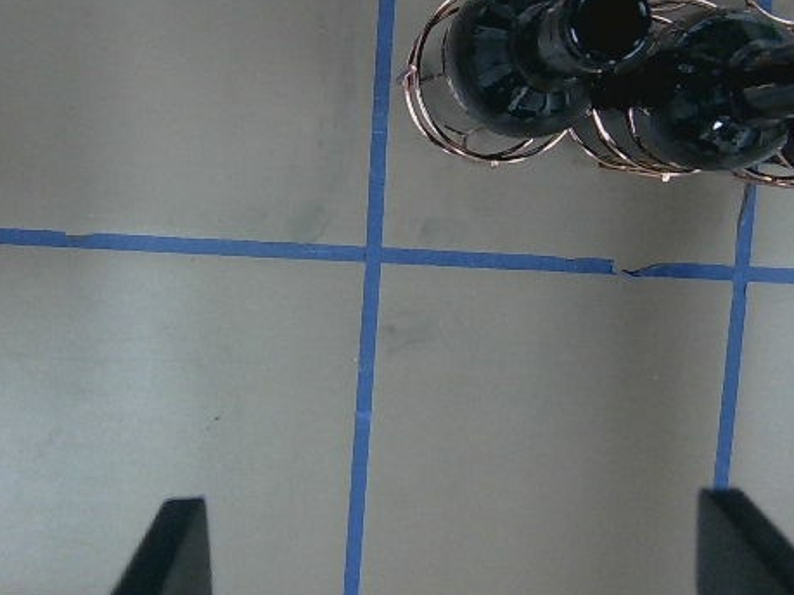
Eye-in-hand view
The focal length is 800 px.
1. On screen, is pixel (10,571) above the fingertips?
No.
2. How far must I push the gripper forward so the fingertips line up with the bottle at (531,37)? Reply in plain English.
16.6 centimetres from the fingertips.
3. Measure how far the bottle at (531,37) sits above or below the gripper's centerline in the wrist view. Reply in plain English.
Go 11.4 centimetres up.
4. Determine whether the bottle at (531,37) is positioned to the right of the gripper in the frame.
yes
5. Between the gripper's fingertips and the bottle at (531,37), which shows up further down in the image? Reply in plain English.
The gripper's fingertips are further down in the image.
